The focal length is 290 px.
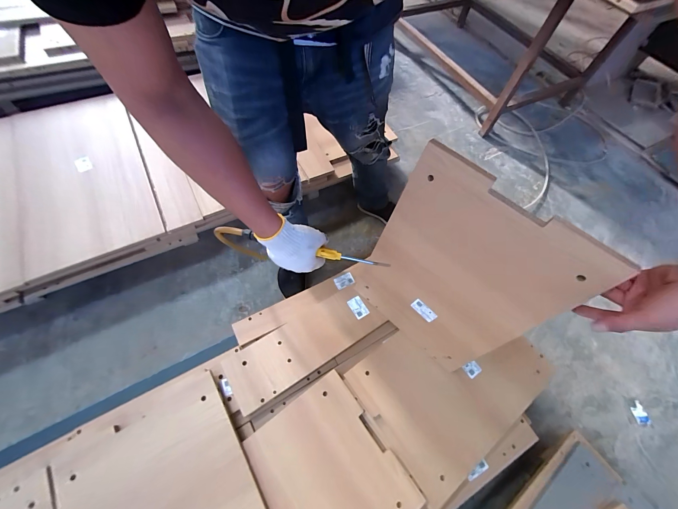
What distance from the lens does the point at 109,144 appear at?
3.285 feet

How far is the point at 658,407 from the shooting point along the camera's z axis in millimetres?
908

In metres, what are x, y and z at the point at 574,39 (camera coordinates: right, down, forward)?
(1.534, -1.404, 1.867)

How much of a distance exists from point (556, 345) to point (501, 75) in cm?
171.4

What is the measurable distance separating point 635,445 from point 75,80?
2.434 metres

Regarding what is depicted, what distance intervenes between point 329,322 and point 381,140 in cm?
54.2

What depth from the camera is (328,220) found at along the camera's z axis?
117.3 centimetres

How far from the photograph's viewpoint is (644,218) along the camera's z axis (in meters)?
1.264

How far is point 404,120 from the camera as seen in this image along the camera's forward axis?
149.1cm

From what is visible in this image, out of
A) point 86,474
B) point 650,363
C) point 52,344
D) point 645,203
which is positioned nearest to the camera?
point 86,474

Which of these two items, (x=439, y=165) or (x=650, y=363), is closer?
(x=439, y=165)

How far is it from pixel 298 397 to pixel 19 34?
176.3cm

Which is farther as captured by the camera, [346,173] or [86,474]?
[346,173]

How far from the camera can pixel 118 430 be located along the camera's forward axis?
610 millimetres

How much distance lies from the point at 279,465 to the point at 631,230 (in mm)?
1636

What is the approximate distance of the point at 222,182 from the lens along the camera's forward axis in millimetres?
416

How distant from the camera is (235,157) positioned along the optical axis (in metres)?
0.422

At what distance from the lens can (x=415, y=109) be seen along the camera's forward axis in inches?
60.83

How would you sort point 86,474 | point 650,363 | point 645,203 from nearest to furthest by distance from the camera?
point 86,474 → point 650,363 → point 645,203

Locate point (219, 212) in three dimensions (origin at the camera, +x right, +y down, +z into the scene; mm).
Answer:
(-382, -135, 918)

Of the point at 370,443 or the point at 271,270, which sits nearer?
the point at 370,443

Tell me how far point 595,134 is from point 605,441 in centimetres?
143.0

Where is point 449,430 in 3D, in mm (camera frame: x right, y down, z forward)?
(257, 407, 664)
